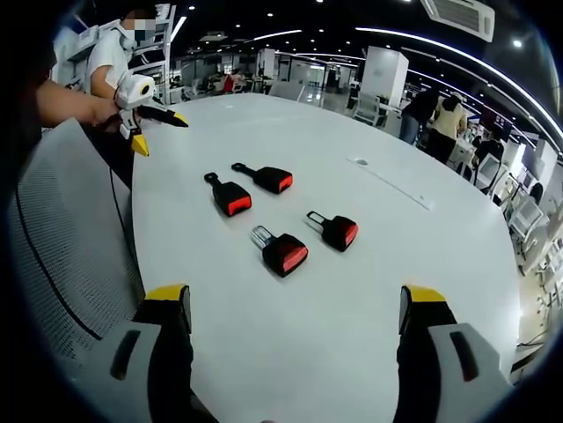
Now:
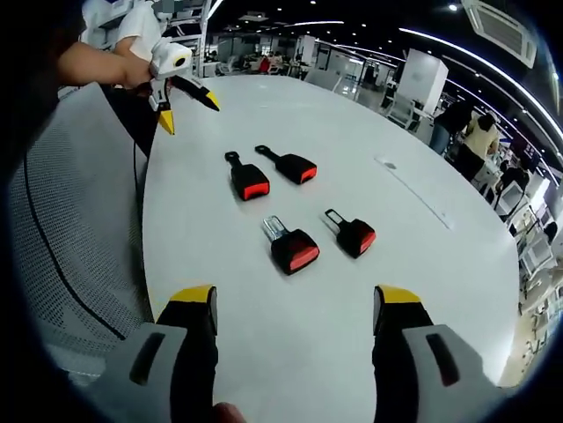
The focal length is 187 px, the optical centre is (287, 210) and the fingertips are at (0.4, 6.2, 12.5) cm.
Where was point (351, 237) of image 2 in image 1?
[335, 233]
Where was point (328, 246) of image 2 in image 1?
[315, 244]
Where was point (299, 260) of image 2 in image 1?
[290, 261]
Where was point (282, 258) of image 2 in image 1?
[274, 263]
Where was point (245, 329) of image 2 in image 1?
[250, 334]
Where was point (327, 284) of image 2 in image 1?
[320, 279]
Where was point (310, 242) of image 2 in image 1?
[298, 243]
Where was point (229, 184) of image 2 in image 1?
[212, 203]
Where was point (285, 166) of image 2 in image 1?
[262, 179]
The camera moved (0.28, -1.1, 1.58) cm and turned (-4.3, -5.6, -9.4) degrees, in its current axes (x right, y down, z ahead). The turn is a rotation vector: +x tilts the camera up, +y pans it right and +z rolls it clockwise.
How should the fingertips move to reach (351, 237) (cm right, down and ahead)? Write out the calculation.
In image 1: (335, 233)
Lens distortion: small
With the camera's turn undone = (335, 233) rotated by (4.3, 5.6, 9.4) degrees = (351, 229)
Shift in y = 229 - 237 = -8 px, too small to triangulate
Estimated depth: about 25.9 cm
Right of the camera: about 9.3 cm
Down from the camera: about 4.0 cm
From the fingertips = (right, down, depth) - fingertips = (9.3, 4.0, 25.9) - (0.4, 6.2, 12.5) = (8.9, -2.2, 13.4) cm
Would the fingertips close on that exact spot? no
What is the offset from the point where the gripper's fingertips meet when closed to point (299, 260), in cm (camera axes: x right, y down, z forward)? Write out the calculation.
In image 1: (290, 261)
Lens distortion: small
With the camera's turn undone = (290, 261) rotated by (4.3, 5.6, 9.4) degrees = (301, 248)
Shift in y = 248 - 260 = -12 px
Pixels from centre = 248 - 210 = 38 px
Depth = (focal length * move down - pixels from centre * move ahead) / shift = (187 * (-1.1) - 38 * 1.58) / (-12) = (-205.7 - 60.04) / (-12) = -265.74 / (-12) = 22.1 cm
Right of the camera: about 1.5 cm
Down from the camera: about 6.1 cm
From the fingertips = (right, down, depth) - fingertips = (1.5, 6.1, 22.1) - (0.4, 6.2, 12.5) = (1.1, -0.1, 9.6) cm
Would the fingertips close on that exact spot? no
